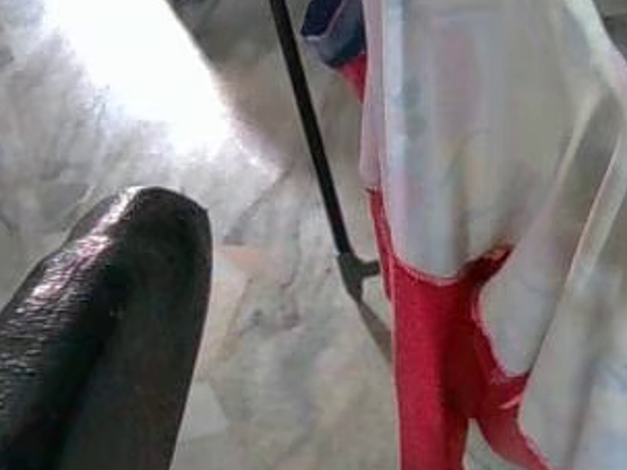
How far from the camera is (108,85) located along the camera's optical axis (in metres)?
1.405

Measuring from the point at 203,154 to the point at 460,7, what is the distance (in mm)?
981

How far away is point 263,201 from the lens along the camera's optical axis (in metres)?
1.153

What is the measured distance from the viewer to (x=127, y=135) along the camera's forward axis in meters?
1.315

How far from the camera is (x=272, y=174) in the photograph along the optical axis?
1182 mm

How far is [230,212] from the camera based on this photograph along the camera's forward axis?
1.157 meters

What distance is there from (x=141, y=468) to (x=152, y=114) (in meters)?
1.290

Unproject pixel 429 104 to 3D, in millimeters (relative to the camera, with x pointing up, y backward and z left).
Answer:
(51, -321, -45)

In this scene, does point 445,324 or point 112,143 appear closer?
point 445,324

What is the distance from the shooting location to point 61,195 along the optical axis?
1.259 m

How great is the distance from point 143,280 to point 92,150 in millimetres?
1279

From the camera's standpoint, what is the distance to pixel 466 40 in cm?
29.4

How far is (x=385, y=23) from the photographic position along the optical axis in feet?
1.003

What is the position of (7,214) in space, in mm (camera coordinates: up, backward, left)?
(32, -1262, 439)

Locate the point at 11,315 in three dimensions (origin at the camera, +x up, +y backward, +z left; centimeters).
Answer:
(-0.7, -7.3, 2.5)

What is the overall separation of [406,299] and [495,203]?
0.082 meters

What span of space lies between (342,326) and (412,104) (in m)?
0.688

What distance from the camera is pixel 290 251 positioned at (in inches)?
42.69
